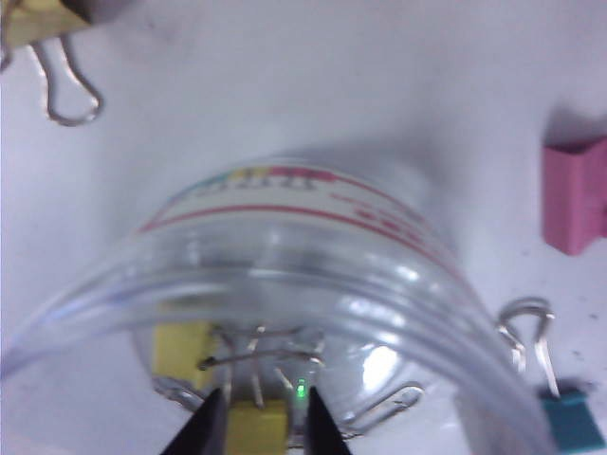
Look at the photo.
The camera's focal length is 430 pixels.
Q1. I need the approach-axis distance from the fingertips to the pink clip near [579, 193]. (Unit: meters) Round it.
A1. About 0.03 meters.

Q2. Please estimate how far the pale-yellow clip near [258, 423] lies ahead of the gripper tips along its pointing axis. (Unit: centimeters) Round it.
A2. 2 centimeters from the fingertips.

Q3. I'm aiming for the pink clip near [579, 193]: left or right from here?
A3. Right, no doubt.

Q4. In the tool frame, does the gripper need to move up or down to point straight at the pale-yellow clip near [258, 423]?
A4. Move the gripper down.

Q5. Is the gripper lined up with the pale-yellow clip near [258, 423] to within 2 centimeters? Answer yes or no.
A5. no

